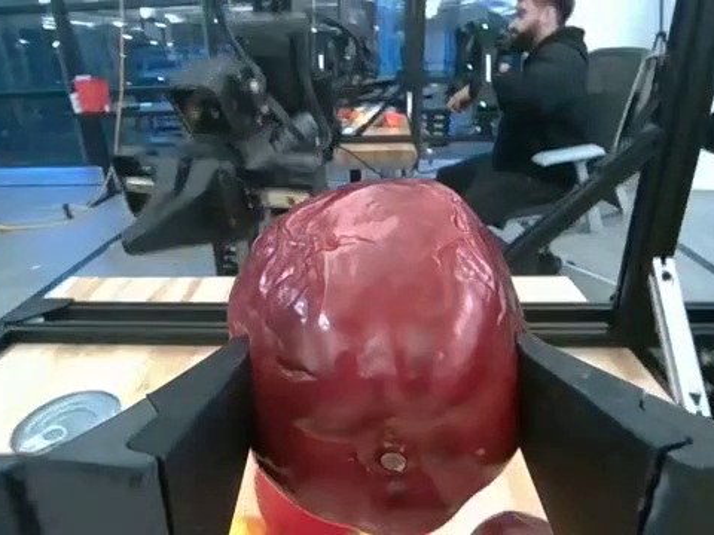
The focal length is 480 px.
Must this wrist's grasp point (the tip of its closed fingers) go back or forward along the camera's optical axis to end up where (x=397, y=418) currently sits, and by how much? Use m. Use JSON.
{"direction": "back", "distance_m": 0.024}

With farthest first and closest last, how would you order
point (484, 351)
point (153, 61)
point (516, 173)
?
point (153, 61), point (516, 173), point (484, 351)

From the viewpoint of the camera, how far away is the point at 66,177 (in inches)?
180.48

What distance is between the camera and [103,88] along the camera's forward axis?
4041 mm

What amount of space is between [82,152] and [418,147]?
4.07m

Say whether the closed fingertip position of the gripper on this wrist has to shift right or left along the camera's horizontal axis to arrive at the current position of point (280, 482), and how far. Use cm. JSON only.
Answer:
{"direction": "left", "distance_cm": 2.2}

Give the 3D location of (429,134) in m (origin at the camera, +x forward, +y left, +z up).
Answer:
(2.083, -0.307, 0.570)

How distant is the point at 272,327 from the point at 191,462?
0.105 feet

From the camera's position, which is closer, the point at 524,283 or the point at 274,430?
the point at 274,430

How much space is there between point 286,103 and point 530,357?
0.32m

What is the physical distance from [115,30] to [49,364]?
4581 mm

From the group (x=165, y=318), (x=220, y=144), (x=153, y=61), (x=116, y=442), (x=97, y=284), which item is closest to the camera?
(x=116, y=442)

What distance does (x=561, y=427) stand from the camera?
0.269 feet

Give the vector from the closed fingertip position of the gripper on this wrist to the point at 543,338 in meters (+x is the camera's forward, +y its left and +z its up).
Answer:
(0.425, -0.198, -0.057)

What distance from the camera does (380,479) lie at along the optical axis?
0.297 feet

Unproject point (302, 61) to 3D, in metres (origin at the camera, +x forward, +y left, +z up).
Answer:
(0.360, 0.041, 0.154)

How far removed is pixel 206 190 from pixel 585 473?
10.88 inches

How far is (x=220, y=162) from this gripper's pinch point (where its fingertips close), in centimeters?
24.2

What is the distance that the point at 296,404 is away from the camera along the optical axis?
0.09 m

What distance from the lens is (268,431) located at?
3.68 inches

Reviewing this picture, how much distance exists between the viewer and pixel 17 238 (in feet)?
11.42

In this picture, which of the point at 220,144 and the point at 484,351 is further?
the point at 220,144

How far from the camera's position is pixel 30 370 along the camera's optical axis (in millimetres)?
520

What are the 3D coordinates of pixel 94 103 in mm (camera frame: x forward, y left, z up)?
(4010, 2240, 1402)

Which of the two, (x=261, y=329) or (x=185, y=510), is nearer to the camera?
(x=185, y=510)

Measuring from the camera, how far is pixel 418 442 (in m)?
0.09

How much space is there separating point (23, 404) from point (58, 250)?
3288 millimetres
